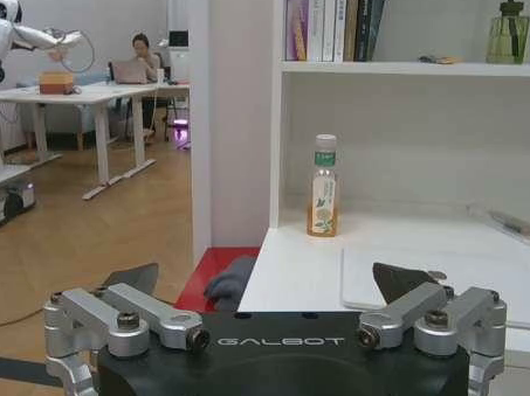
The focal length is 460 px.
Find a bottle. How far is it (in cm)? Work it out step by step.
Location: (323, 209)
Edge pixels: (321, 236), (327, 135)
Apparent size = sqrt((327 - 321)^2 + (236 - 135)^2) = 101 px
Physical size ≈ 20.5 cm
Depth = focal length * physical size / apparent size = 460 * 20.5 / 101 = 93.4 cm
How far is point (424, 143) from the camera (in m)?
1.103
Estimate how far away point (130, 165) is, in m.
4.216
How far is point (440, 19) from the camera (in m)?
1.029
